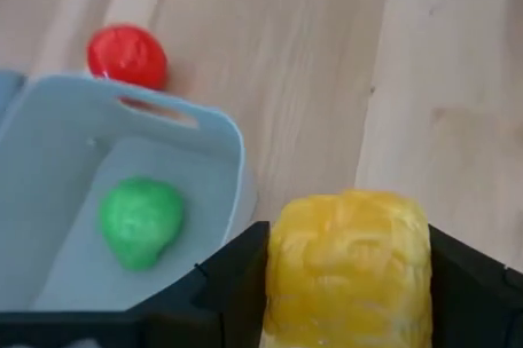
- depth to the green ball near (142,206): 220 millimetres
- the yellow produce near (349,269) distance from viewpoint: 78 millimetres
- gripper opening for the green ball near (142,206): 47 millimetres
